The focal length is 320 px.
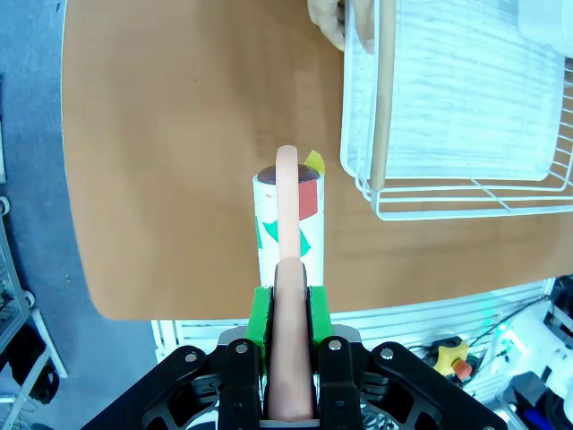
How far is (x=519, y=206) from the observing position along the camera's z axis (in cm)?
48.1

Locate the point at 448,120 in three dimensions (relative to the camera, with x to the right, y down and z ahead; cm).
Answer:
(23.4, -14.3, 41.0)

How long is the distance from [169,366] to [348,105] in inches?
13.65

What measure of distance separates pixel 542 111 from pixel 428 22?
0.28 metres

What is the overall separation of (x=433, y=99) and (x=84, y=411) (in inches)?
93.99

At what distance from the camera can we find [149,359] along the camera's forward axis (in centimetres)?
147.3

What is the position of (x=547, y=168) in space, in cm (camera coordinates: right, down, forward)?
(49.3, -9.7, 46.5)

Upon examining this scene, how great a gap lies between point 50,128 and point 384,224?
133.6 centimetres

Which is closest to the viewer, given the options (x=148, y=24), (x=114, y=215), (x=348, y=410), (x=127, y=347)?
(x=348, y=410)

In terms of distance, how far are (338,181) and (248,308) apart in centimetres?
22.5

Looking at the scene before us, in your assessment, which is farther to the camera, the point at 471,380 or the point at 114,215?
the point at 471,380

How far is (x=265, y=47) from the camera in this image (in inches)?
14.30

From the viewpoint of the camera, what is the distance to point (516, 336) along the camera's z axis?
67.2 centimetres

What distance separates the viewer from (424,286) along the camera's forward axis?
0.51 meters

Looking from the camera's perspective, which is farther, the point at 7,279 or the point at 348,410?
the point at 7,279

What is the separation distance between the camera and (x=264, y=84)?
0.38 metres

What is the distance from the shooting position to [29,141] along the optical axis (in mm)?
1063

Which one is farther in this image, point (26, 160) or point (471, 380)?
point (26, 160)

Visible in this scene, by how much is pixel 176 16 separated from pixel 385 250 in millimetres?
436

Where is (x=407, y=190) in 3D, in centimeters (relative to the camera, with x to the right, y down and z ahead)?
(17.1, -4.2, 43.3)

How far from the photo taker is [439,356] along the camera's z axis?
0.64 meters

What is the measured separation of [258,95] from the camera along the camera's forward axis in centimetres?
38.1

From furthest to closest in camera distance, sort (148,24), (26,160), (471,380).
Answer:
(26,160)
(471,380)
(148,24)
